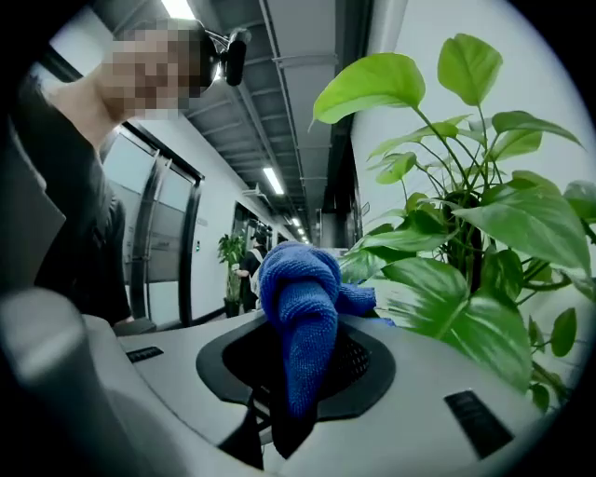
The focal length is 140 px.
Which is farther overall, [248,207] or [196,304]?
[248,207]

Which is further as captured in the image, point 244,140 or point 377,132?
point 244,140

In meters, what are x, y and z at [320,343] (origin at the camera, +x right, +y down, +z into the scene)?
(0.011, 0.053, 0.062)

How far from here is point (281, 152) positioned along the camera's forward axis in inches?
112.84

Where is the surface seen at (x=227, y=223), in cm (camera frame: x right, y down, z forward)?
(-182.4, -39.3, 340.0)

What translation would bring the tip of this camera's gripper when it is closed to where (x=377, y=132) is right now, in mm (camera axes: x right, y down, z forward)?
(818, -1136, 1025)

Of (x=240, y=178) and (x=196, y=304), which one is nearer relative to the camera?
(x=196, y=304)

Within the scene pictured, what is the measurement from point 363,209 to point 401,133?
1.120 meters

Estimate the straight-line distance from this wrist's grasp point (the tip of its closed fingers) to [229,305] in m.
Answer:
4.046

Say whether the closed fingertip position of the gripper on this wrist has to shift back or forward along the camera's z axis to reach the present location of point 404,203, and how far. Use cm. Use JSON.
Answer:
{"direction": "forward", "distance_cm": 76.3}

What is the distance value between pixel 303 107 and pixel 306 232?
4.696 meters

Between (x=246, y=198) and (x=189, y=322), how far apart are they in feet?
11.986

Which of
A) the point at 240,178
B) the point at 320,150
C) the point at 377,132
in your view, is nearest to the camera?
the point at 377,132

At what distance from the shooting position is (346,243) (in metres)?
3.793

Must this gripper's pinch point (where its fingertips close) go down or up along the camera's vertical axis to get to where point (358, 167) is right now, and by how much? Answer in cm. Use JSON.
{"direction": "up", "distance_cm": 113.9}

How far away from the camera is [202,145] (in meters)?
2.281

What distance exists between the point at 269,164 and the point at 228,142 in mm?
1104

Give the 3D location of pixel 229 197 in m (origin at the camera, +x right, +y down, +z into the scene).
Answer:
(-1.818, -1.092, 3.427)

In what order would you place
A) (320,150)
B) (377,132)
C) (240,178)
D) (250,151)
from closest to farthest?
(377,132)
(320,150)
(250,151)
(240,178)

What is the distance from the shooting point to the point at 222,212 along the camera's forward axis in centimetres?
317.1

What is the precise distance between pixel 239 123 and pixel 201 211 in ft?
6.155

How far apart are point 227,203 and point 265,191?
5.628 feet

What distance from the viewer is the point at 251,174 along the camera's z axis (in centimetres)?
374.5

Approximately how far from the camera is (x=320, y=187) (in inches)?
145.13

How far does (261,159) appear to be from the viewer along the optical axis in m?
3.136

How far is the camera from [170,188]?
185.3 cm

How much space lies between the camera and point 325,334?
0.205 ft
